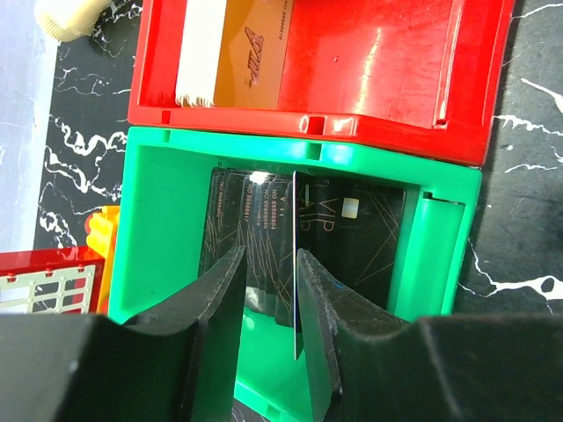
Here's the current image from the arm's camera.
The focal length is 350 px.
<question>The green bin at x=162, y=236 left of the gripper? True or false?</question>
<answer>True</answer>
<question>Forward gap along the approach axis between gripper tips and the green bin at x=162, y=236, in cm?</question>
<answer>5.0 centimetres forward.</answer>
